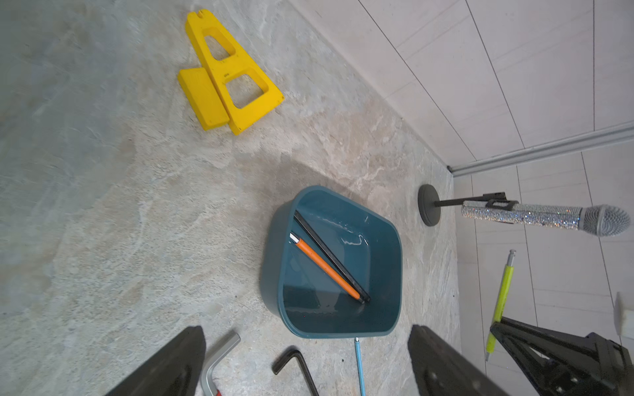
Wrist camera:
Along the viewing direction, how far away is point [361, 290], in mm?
Roughly 373 mm.
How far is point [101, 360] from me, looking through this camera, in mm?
Roughly 178 mm.
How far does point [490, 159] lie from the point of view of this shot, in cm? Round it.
Roughly 73 cm.
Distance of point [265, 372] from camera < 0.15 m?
Nope.
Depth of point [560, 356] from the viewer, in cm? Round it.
Roughly 24 cm.
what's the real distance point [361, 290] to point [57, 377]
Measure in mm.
Roughly 347 mm.
